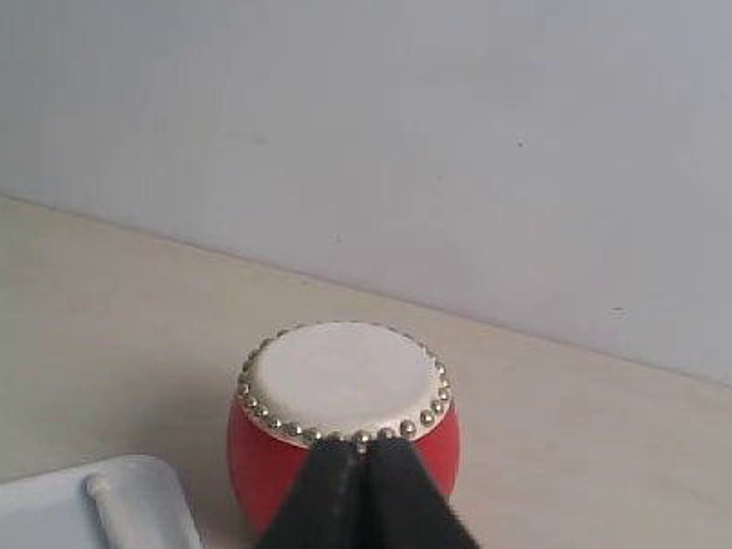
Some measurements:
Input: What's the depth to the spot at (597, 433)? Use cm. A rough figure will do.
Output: Roughly 64 cm from the viewpoint.
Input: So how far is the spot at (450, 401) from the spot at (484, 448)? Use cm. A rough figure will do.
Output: Looks like 11 cm.
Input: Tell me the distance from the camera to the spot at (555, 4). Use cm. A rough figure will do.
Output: The depth is 64 cm.
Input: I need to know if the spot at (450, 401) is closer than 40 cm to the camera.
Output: no
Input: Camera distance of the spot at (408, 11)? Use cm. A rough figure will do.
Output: Approximately 69 cm.
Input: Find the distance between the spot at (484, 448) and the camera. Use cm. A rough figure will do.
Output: I'd estimate 62 cm.
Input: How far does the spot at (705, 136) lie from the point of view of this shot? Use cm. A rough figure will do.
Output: Estimated at 63 cm.
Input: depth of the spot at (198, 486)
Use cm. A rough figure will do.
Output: Roughly 57 cm from the viewpoint.
